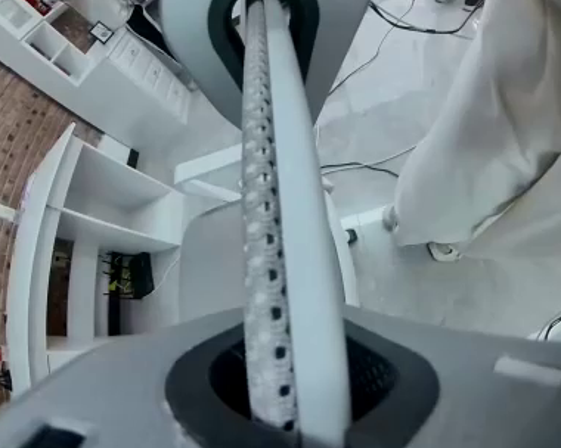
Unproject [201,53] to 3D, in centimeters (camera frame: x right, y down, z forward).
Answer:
(-3.6, -7.3, 7.8)

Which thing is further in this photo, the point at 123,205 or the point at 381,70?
the point at 123,205

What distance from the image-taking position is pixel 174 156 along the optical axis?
4.946ft

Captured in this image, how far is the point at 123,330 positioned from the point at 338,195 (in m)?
1.618

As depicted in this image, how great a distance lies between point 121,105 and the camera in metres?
1.267

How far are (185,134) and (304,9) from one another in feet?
5.667

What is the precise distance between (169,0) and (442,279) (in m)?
0.926

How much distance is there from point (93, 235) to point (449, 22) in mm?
2424

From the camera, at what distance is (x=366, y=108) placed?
95.9 centimetres

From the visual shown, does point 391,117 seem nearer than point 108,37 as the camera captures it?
Yes

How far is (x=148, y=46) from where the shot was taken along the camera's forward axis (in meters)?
1.220

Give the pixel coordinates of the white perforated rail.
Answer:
[272,189]

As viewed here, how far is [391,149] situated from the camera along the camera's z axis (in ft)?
2.850

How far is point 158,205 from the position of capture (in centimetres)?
128.4

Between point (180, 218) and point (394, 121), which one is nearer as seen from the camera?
point (394, 121)

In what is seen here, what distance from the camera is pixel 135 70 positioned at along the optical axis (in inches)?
43.94

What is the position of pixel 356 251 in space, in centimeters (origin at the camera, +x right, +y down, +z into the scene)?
(29.2, 11.0, 84.0)

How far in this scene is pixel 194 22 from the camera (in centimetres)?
6.7
